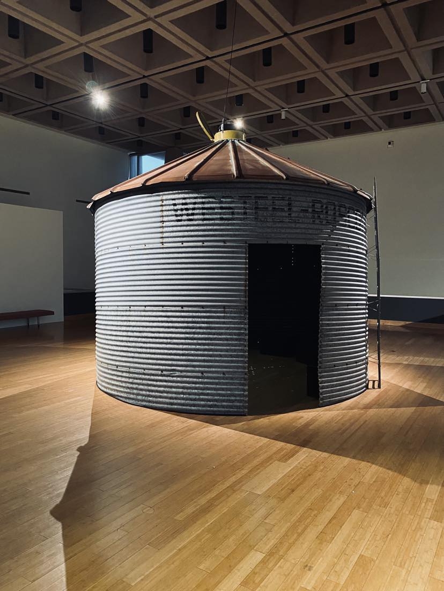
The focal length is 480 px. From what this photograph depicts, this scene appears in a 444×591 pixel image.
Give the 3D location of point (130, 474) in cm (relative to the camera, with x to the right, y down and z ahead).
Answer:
(-59, 114, 307)

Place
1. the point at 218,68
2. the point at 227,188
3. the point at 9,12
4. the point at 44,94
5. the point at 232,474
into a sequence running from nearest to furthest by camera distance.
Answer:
the point at 232,474 < the point at 227,188 < the point at 9,12 < the point at 218,68 < the point at 44,94

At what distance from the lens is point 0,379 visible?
568 centimetres

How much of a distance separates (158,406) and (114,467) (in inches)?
49.6

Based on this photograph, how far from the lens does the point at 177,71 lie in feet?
26.9

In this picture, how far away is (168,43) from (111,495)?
7.36 m

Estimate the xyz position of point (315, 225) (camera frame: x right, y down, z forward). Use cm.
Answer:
(86, -65, 443)

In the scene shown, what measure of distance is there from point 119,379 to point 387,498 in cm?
279

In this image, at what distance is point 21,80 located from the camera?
9289 millimetres

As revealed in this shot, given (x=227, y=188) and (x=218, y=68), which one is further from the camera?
(x=218, y=68)

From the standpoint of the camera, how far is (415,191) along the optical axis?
11102 mm

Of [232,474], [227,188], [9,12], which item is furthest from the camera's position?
[9,12]

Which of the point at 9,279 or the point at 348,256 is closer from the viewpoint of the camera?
the point at 348,256

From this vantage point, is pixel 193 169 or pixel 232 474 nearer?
pixel 232 474

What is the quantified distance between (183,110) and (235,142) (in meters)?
6.18

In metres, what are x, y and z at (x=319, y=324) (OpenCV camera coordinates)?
(0.91, 0.27, 4.50)

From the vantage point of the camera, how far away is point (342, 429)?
3.93m

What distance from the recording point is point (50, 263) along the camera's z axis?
38.4 ft

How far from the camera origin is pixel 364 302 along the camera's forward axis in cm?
505

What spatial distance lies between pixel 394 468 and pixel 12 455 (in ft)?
8.64

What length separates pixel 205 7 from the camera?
23.2 feet

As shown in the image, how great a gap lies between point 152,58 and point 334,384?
6.31 metres

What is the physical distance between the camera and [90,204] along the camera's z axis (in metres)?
5.23
